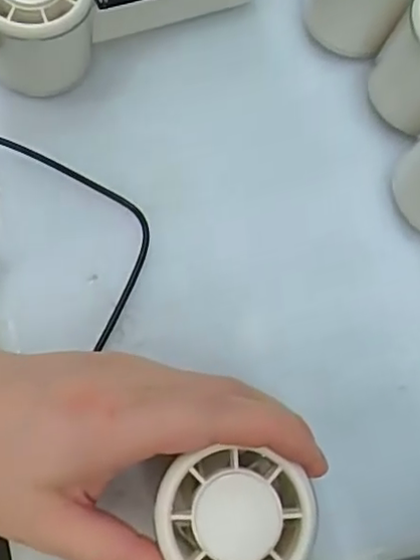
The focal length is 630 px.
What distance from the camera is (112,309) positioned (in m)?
0.30

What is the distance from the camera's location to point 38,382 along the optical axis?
237mm

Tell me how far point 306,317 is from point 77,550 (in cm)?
14.5

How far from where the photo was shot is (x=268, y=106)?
0.34m

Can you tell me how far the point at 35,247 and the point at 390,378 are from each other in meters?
0.18

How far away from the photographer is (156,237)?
0.32 m

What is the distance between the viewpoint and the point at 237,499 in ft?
0.73

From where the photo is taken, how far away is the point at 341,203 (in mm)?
333

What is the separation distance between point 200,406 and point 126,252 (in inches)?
4.40

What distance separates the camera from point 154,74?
13.55 inches

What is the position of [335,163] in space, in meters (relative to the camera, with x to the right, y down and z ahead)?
(0.068, -0.064, 0.344)

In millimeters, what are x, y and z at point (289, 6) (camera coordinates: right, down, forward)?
(45, -155, 354)

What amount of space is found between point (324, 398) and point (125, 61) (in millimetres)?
207

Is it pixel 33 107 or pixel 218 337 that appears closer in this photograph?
pixel 218 337

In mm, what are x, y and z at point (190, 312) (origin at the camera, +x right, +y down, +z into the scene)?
(-10, 15, 306)

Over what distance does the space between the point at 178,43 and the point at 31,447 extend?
0.770 ft

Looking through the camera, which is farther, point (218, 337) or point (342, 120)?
point (342, 120)

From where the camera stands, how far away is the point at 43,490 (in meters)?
0.22

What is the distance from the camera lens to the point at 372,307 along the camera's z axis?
0.31 m

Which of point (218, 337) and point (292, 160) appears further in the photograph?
point (292, 160)
